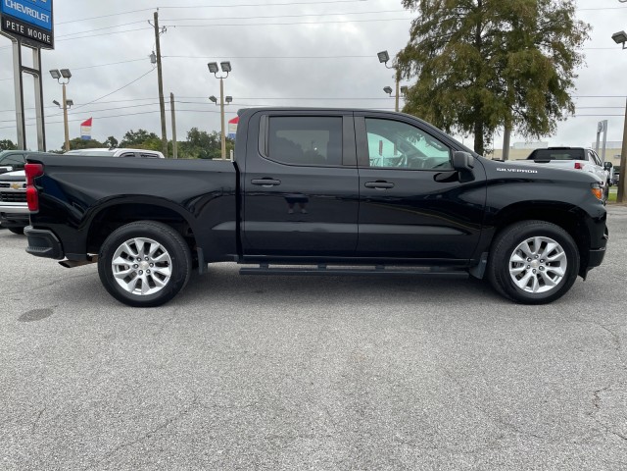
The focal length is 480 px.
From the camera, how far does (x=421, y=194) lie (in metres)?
4.61

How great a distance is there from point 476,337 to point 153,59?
28236 millimetres

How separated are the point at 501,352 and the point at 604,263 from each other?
4262mm

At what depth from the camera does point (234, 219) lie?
183 inches

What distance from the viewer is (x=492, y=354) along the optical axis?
3559mm

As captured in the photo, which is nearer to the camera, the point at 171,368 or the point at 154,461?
the point at 154,461

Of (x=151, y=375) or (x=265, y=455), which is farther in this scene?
(x=151, y=375)

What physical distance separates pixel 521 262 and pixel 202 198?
3193mm

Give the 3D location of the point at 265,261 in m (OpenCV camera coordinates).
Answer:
(-0.48, 0.26, 4.83)

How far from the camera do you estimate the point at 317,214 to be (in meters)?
4.62

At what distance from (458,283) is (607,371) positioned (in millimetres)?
2529

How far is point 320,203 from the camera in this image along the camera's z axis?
461 cm

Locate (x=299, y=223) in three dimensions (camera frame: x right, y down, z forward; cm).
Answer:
(-14, -12, 462)

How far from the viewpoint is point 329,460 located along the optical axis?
2.29 metres

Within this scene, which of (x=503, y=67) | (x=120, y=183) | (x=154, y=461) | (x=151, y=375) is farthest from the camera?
(x=503, y=67)

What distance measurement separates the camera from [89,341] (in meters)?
3.81

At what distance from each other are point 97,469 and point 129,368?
3.71 ft

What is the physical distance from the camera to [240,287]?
5531 millimetres

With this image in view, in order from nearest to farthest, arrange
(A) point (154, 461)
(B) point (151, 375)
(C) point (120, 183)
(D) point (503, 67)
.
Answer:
(A) point (154, 461)
(B) point (151, 375)
(C) point (120, 183)
(D) point (503, 67)

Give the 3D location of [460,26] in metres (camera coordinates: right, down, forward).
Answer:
(6.13, -8.69, 19.86)

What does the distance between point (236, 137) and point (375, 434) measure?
3203 mm

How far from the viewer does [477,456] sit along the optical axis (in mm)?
2324
